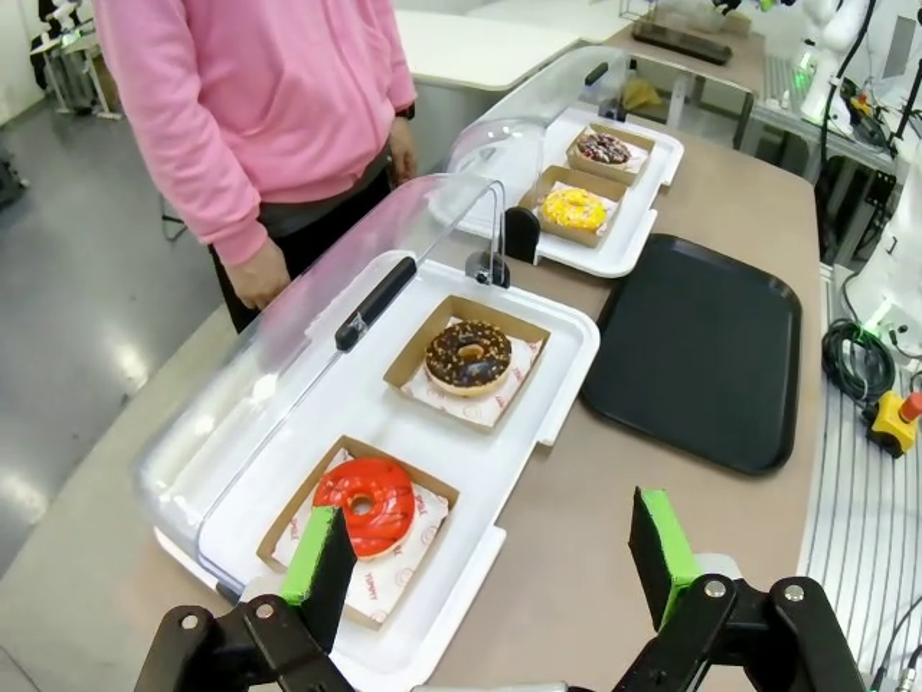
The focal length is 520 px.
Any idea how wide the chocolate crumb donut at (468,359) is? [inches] 3.5 in
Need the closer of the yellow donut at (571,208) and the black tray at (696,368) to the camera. The black tray
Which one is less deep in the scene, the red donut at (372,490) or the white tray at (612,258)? The red donut
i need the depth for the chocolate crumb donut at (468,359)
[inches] 21.5 in
